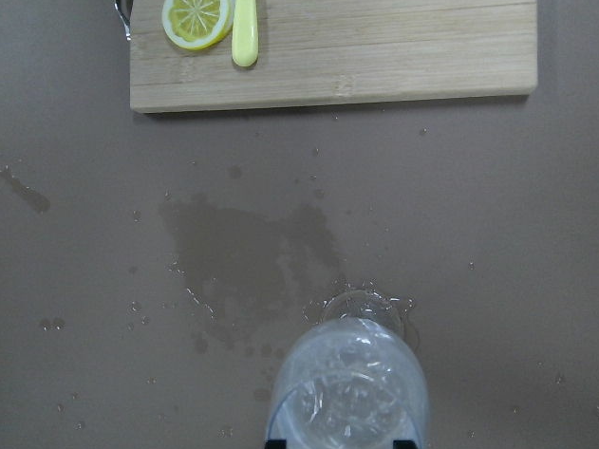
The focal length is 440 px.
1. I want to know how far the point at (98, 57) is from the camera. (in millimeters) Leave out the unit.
406
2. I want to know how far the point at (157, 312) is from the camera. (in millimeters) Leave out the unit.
397
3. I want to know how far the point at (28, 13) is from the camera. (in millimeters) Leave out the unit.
419
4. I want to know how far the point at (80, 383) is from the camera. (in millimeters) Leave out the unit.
411
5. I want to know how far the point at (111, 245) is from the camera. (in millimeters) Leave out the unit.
405
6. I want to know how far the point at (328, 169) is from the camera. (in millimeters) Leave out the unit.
368
